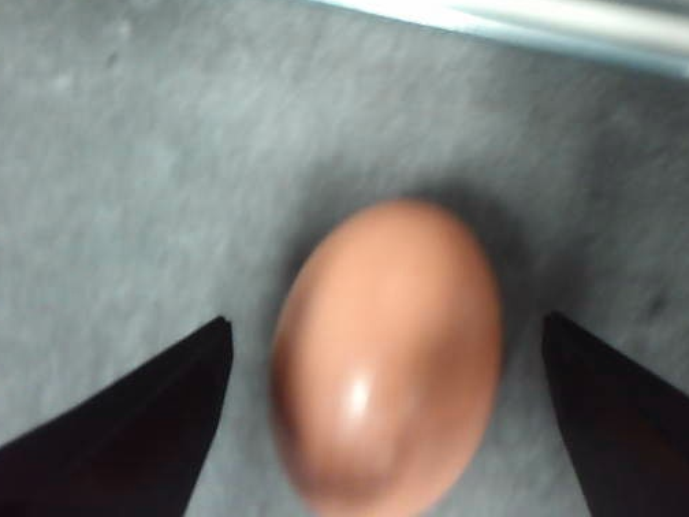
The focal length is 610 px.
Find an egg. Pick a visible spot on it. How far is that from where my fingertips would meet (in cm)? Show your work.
Where the fingertips would meet: pixel (391, 334), depth ≈ 12.3 cm
Egg: pixel (386, 345), depth ≈ 10.6 cm
Ahead = object depth - fingertip depth = 10.6 - 12.3 = -1.7 cm
Right of the fingertips ≈ -0.1 cm
Down from the fingertips ≈ -0.2 cm
Straight-line distance = sqrt(ahead^2 + right^2 + down^2) = sqrt((-1.7)^2 + (-0.1)^2 + (-0.2)^2) = 1.7 cm
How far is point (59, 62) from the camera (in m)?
0.164
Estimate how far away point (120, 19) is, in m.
0.164
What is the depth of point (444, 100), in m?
0.148
